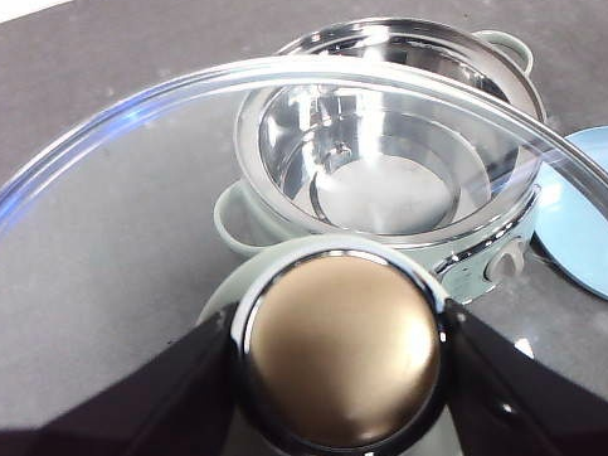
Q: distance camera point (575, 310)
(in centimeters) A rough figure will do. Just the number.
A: 47
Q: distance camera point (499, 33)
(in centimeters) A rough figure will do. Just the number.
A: 49
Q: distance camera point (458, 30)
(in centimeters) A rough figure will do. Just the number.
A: 49
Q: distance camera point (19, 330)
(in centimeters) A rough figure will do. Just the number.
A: 52
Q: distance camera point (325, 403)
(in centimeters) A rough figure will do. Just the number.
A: 10
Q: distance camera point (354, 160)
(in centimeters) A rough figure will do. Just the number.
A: 49
